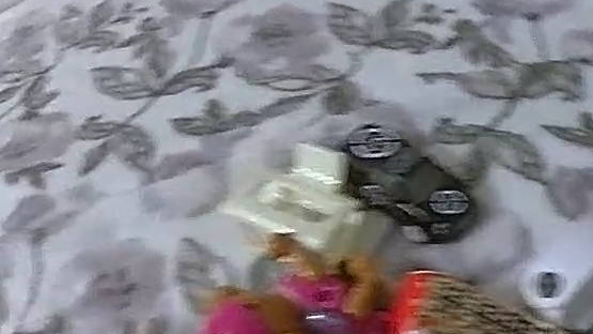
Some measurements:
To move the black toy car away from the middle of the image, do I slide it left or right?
Right.
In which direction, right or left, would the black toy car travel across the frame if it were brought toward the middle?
Left.
